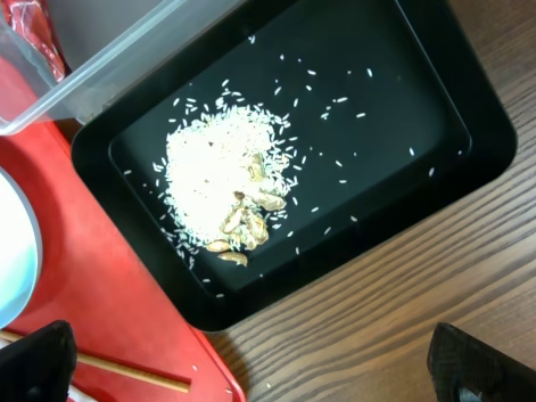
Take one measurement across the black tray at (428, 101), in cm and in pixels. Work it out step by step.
Physical span ≈ 27.3 cm
Opposite edges: (121, 231), (464, 37)
Span in the image = √((464 − 121)² + (231 − 37)²) = 394 px
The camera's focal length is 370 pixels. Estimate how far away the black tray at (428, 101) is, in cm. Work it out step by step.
Distance = focal length × physical span / span in the image = 370 × 27.3 / 394 = 25.6 cm
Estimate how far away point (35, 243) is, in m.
0.307
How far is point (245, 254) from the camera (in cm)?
31.4
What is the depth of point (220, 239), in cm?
30.9
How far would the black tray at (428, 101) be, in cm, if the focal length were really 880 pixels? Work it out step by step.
Distance = focal length × physical span / span in the image = 880 × 27.3 / 394 = 61.0 cm
